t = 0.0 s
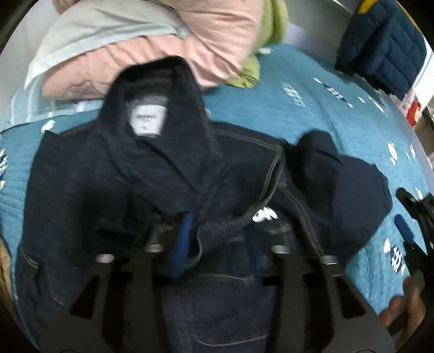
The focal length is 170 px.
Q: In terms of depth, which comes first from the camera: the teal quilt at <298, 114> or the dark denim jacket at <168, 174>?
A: The dark denim jacket
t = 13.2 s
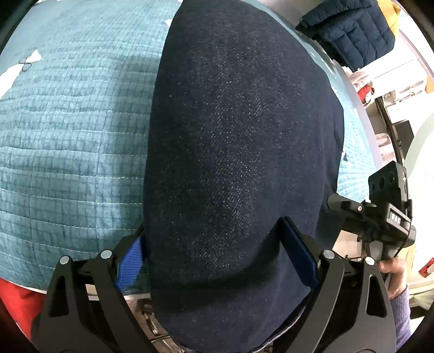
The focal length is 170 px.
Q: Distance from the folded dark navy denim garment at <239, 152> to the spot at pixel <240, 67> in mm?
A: 53 millimeters
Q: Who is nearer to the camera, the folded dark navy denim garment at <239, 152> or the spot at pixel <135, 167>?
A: The folded dark navy denim garment at <239, 152>
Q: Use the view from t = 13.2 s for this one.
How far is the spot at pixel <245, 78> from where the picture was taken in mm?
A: 87 millimeters
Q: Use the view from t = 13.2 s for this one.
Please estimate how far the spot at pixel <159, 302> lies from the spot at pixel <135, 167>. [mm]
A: 101 millimeters
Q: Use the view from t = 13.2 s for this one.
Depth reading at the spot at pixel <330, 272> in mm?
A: 53 millimeters
